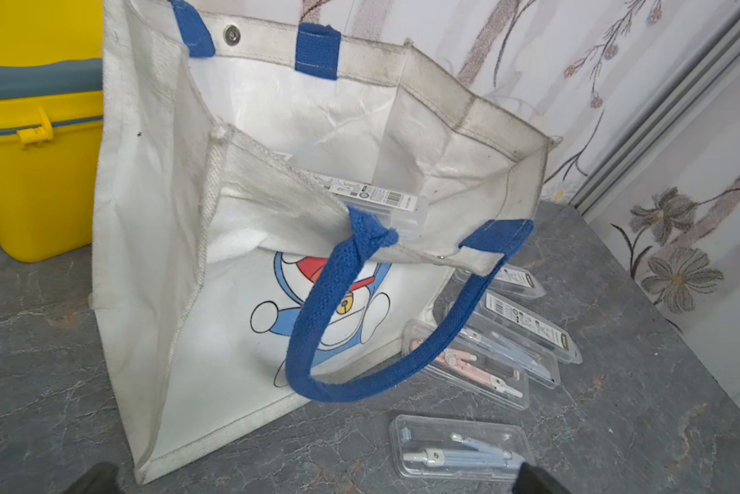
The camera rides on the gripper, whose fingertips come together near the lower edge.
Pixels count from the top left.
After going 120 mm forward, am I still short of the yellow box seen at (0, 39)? yes
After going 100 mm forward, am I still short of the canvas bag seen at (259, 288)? yes
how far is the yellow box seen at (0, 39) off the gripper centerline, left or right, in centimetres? left 20.6 cm
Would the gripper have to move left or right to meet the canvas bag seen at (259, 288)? left
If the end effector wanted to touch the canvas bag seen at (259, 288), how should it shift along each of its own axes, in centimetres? left 3.7 cm, down 3.9 cm, forward 15.1 cm
